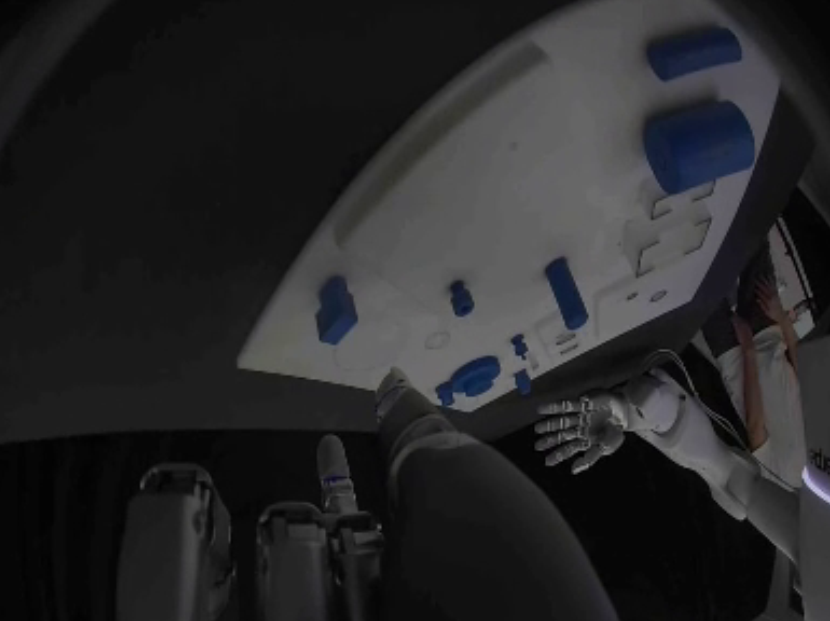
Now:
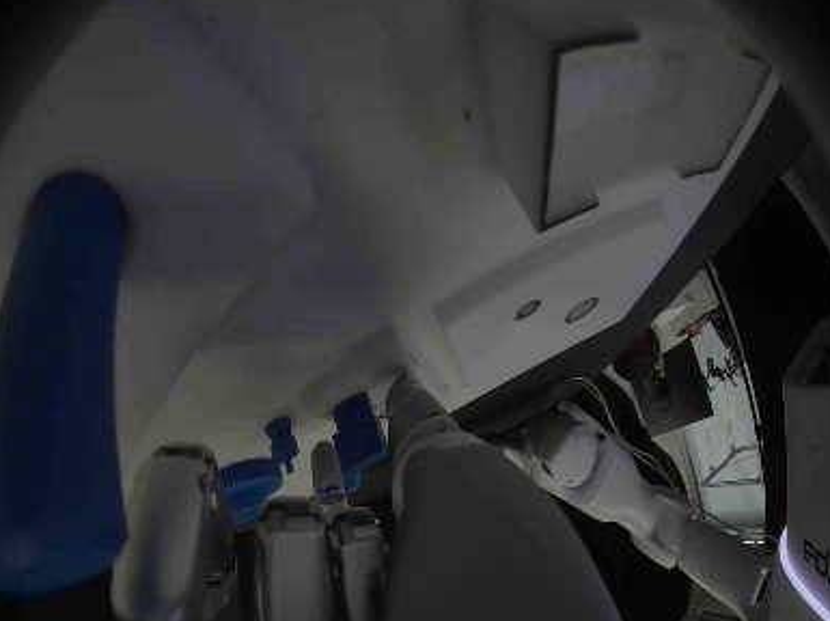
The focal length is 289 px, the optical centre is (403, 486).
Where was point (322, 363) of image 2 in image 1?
[550, 311]
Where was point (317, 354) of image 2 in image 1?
[551, 307]
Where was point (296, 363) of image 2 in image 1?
[544, 309]
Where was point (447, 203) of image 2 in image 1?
[607, 263]
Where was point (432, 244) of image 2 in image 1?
[600, 274]
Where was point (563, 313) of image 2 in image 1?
[648, 298]
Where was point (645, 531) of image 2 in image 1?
[719, 482]
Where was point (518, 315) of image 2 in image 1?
[626, 299]
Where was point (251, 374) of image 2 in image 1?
[530, 309]
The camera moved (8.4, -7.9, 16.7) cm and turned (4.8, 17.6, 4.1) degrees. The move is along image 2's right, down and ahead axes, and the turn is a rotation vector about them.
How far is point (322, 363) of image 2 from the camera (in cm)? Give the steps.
Match in image 1: (550, 311)
Lens distortion: too large to triangulate
Depth by eye ≈ 10.8 cm
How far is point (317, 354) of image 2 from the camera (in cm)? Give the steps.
Match in image 1: (551, 307)
Lens distortion: too large to triangulate
Depth by eye ≈ 10.2 cm
